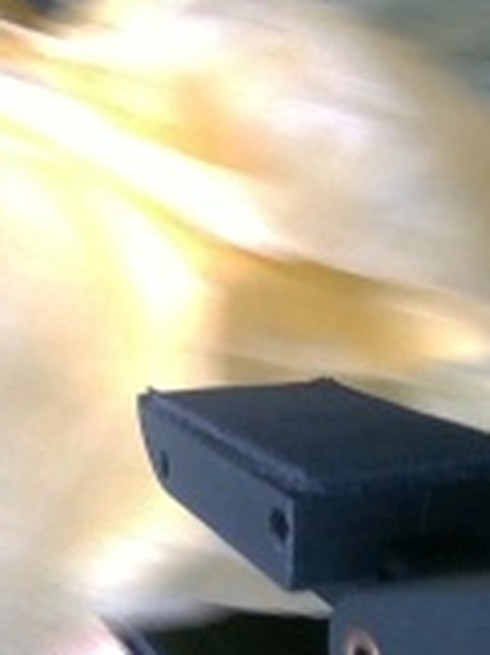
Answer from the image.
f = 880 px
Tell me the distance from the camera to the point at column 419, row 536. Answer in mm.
roughly 83 millimetres

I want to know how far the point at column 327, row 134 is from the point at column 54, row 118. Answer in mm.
roughly 48 millimetres

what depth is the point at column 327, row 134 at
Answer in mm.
roughly 139 millimetres

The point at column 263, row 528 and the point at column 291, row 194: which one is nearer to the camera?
the point at column 263, row 528

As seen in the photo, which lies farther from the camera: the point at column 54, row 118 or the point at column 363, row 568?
the point at column 54, row 118

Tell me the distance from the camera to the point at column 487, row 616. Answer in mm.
roughly 64 millimetres

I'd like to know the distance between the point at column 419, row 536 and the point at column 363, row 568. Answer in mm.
roughly 6 millimetres

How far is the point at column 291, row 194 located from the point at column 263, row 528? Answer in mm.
roughly 69 millimetres

